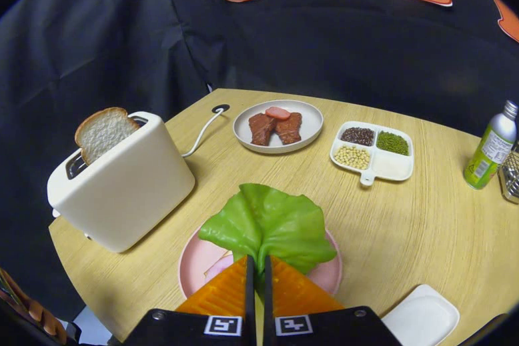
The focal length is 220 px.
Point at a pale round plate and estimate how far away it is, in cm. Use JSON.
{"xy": [311, 116], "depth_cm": 51.0}
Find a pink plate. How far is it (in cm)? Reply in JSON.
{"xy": [202, 253], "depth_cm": 28.4}
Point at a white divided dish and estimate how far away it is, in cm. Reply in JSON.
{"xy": [391, 166], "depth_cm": 34.4}
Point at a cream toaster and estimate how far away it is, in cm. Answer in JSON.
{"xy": [113, 196], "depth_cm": 25.6}
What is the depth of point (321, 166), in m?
0.40
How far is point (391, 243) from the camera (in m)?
0.26
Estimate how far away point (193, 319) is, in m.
0.06
